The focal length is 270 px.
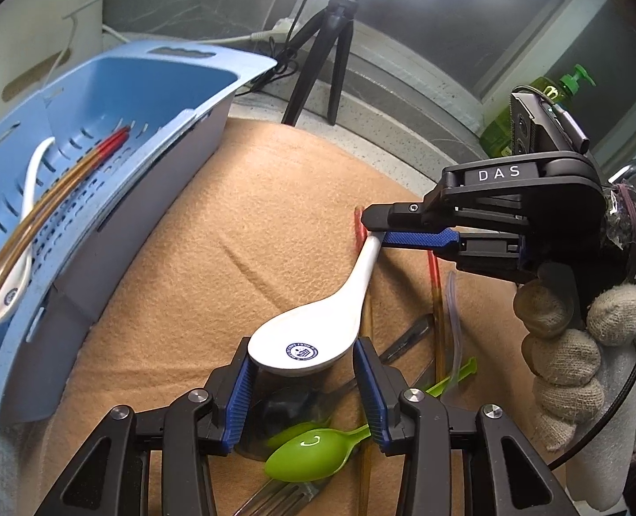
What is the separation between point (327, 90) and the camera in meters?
0.321

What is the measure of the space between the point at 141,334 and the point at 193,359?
0.028 meters

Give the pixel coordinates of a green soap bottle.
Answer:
(550, 95)

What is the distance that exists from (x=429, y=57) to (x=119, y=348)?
56.0cm

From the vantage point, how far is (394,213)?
0.529ft

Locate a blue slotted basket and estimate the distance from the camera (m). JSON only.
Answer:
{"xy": [134, 95], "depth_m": 0.176}

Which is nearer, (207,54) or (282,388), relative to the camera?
(282,388)

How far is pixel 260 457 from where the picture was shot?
10.0 centimetres

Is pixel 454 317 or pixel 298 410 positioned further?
pixel 454 317

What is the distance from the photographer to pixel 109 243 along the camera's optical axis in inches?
3.79

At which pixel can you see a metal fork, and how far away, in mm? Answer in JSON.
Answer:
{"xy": [276, 506], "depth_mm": 87}

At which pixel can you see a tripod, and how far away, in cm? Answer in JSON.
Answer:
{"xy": [315, 59], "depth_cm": 23.7}

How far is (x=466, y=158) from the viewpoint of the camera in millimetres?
367

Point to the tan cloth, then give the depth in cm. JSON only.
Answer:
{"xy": [232, 227], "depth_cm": 15.3}

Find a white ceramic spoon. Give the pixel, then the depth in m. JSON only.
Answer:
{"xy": [311, 334], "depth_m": 0.114}

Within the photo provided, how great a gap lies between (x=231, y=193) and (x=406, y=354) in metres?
0.155

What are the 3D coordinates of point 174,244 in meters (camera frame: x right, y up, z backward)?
(-0.079, 0.008, -0.135)

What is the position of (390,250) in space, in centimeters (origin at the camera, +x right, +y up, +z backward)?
(5.5, 0.6, -20.4)

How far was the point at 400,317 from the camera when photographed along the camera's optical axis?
176 millimetres

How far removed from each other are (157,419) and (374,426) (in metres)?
0.069

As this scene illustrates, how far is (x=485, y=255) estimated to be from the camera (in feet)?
0.523

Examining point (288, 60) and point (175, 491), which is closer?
point (175, 491)

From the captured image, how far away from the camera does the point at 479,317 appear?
21.4cm
